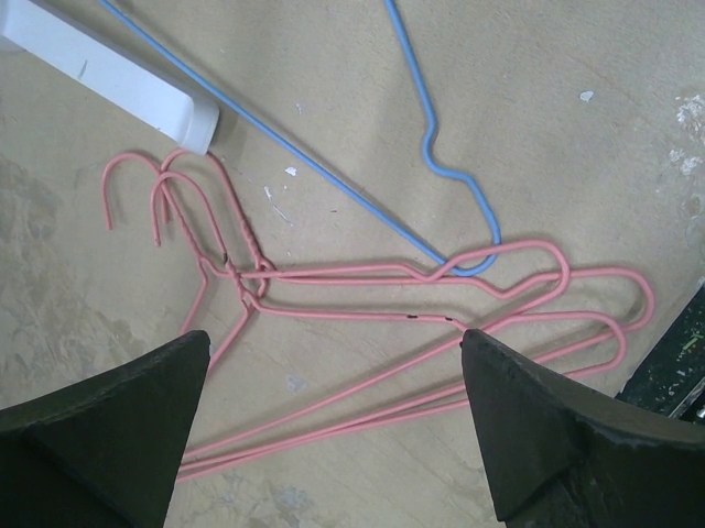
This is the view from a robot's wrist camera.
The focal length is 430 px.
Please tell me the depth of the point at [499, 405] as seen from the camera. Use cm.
Approximately 11.1 cm.
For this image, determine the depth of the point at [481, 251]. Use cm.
24.5 cm.
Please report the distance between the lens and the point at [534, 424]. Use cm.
9.0 cm or so.
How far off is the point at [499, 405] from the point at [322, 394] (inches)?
My estimate is 8.5 in.
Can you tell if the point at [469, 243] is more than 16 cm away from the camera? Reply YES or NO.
YES
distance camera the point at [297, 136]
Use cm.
25.7 cm from the camera.
